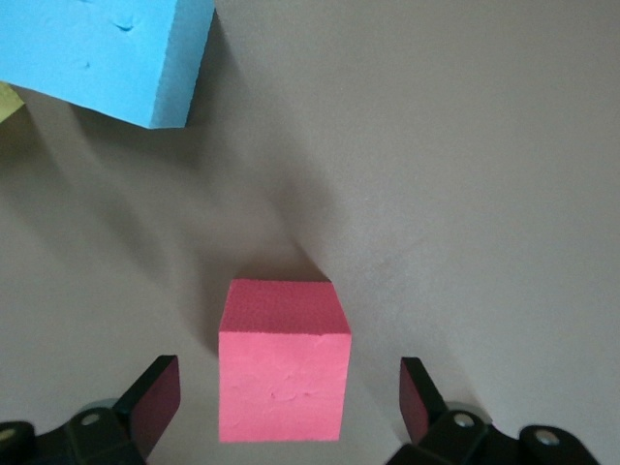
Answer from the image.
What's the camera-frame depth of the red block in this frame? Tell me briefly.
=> Somewhere near 6.1in.
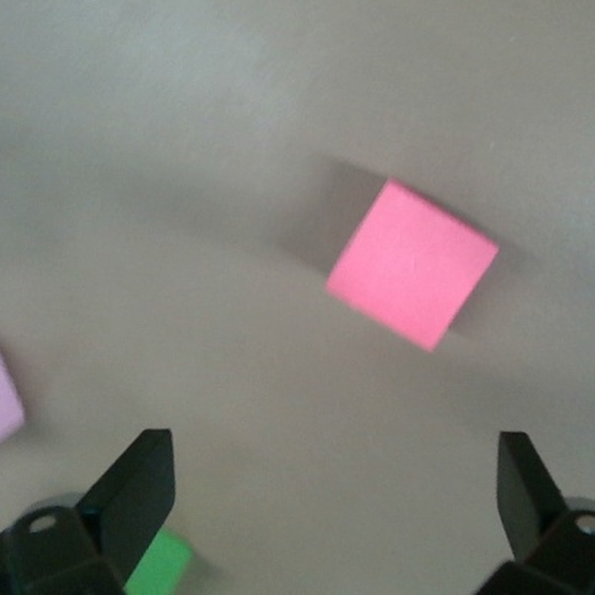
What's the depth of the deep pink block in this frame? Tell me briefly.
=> Somewhere near 10.3in.
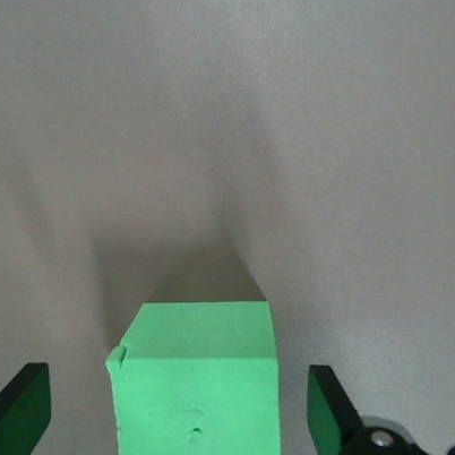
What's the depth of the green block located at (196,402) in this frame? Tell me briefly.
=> Somewhere near 6.2in.
